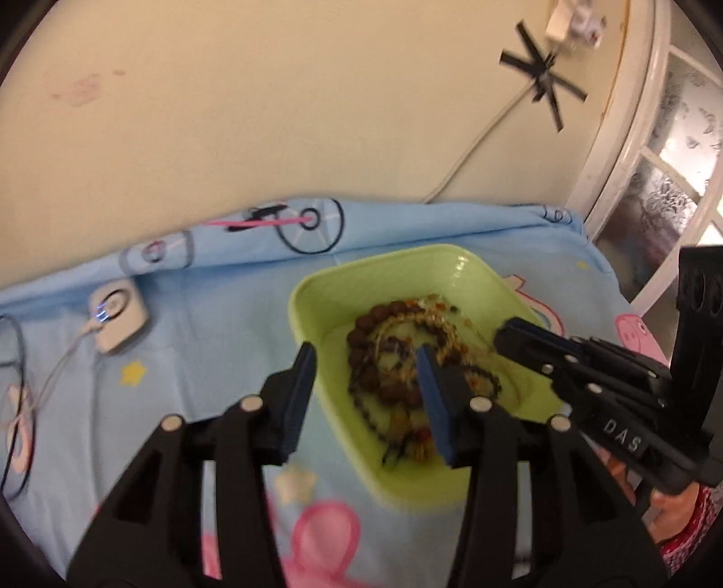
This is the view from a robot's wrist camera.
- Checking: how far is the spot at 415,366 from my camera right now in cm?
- 20.5 cm.
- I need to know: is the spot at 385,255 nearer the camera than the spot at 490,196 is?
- Yes.
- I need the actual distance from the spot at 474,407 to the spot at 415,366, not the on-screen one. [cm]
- 13.3 cm.
